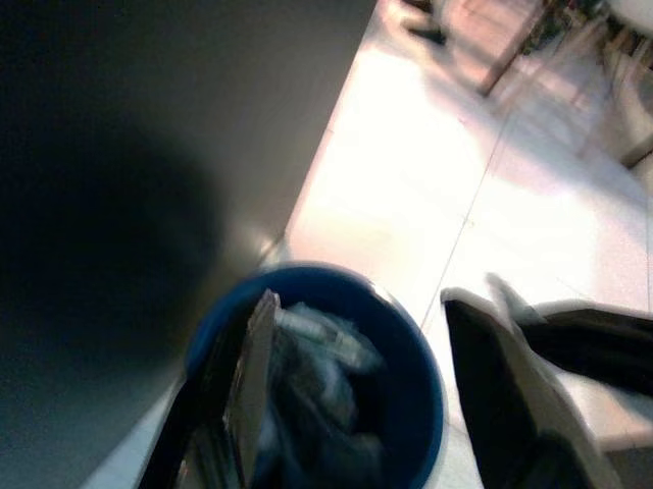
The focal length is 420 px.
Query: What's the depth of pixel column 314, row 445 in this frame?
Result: 44.4 cm
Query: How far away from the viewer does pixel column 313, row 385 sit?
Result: 48.5 cm
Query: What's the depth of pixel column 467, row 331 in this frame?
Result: 9.4 cm
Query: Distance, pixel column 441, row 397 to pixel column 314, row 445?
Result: 16.6 cm
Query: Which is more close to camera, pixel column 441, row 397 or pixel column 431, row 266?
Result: pixel column 441, row 397
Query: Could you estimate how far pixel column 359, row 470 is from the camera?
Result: 44.3 cm
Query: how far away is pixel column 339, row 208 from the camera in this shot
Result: 93.9 cm
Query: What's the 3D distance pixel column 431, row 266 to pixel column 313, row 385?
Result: 52.7 cm
